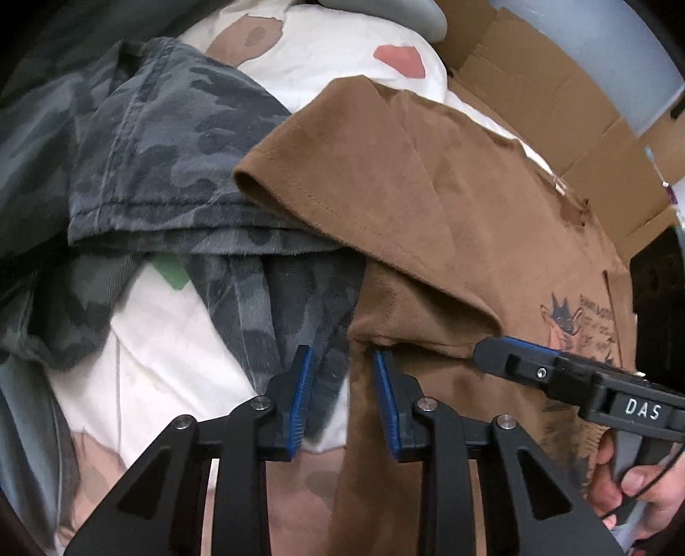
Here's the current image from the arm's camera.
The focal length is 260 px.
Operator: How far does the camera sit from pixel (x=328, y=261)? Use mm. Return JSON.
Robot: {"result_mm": 134}
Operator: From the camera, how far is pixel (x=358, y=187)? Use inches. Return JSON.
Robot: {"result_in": 4.3}
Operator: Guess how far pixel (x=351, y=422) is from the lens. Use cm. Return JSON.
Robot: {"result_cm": 11.0}
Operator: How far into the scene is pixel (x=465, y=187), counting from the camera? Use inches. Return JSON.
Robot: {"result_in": 6.9}
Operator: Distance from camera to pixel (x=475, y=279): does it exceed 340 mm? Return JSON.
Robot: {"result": false}
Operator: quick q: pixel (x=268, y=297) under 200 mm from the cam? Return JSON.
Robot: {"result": true}
